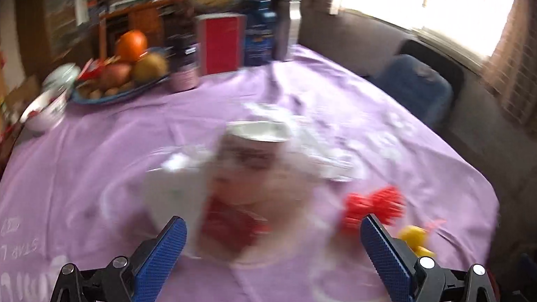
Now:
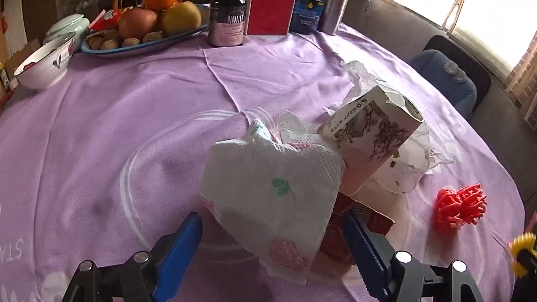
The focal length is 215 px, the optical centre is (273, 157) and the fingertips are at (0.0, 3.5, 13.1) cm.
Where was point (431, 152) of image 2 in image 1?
[318, 162]
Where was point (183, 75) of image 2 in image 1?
[148, 120]
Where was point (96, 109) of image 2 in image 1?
[88, 148]
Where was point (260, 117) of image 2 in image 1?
[186, 150]
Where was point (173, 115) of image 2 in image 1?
[138, 152]
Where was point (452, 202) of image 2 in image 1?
[355, 204]
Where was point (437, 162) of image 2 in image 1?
[332, 170]
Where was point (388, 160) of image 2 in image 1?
[271, 173]
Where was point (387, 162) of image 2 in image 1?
[271, 175]
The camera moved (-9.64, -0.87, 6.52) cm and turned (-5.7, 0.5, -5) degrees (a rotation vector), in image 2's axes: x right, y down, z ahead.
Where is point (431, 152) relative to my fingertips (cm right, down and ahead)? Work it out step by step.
Same point in image 1: (318, 162)
Lens distortion: too large to triangulate
Depth by eye ~ 15.2 cm
Right of the camera ~ 14.0 cm
Down from the camera ~ -0.4 cm
From the fingertips = (right, down, depth) - fingertips = (14.0, -0.4, 15.2) - (0.0, 3.5, 13.1) = (14.0, -3.9, 2.1) cm
Would the fingertips close on that exact spot? no
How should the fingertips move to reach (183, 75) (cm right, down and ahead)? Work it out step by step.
Same point in image 1: (148, 120)
Lens distortion: too large to triangulate
Depth by eye ~ 24.5 cm
Right of the camera ~ -11.6 cm
Down from the camera ~ -10.6 cm
From the fingertips = (right, down, depth) - fingertips = (-11.6, -10.6, 24.5) - (0.0, 3.5, 13.1) = (-11.6, -14.1, 11.4) cm
Would the fingertips close on that exact spot? no
